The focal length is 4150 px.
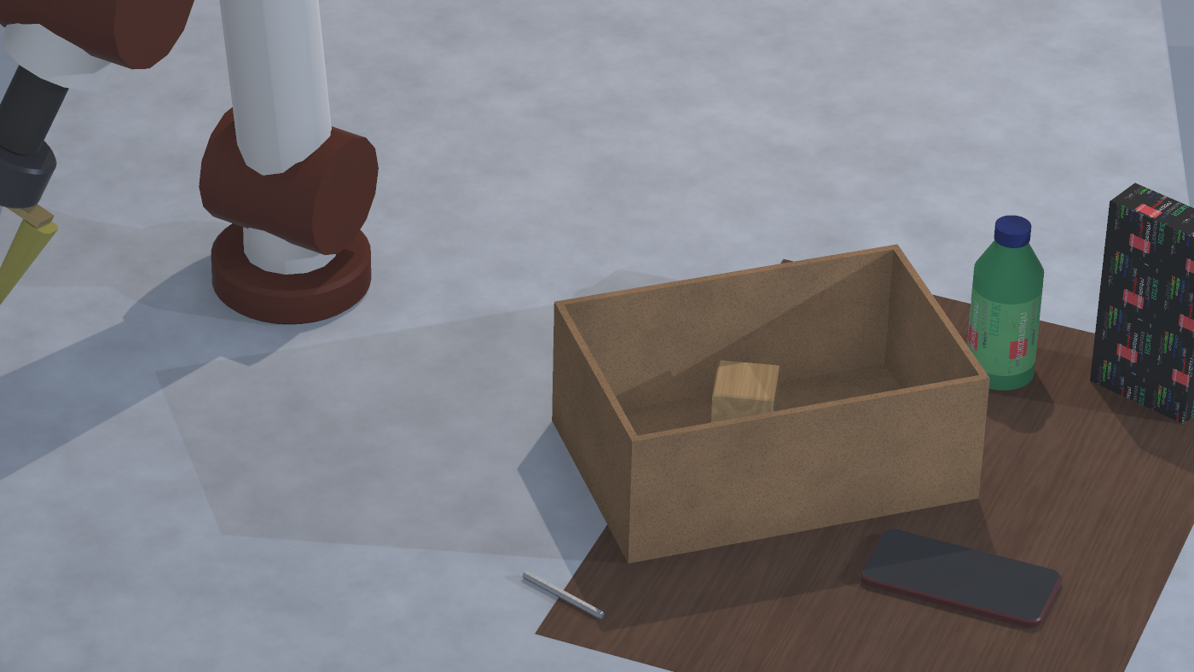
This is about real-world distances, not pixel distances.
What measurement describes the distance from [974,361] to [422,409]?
46.9 cm

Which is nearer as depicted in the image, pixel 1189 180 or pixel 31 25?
pixel 31 25

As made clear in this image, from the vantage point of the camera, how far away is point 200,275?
361.3 centimetres

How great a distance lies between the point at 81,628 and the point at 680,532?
47.6 cm

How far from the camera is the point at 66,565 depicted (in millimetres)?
3276

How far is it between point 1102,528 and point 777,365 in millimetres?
301

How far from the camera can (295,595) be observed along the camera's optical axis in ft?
10.666

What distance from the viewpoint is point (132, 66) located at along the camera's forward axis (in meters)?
2.972

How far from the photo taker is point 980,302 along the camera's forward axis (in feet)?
11.351

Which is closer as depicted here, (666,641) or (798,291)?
(666,641)

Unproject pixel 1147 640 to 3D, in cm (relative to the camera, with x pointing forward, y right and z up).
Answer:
(322.8, 42.8, -23.7)

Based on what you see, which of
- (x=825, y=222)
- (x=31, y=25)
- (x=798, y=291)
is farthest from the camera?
(x=825, y=222)

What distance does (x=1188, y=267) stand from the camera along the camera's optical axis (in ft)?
11.095

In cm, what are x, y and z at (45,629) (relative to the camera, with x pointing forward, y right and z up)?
(321.0, -42.6, -22.7)

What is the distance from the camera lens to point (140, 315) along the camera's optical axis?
3560mm

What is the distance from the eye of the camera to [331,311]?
355.6cm

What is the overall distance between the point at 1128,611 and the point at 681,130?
0.775m
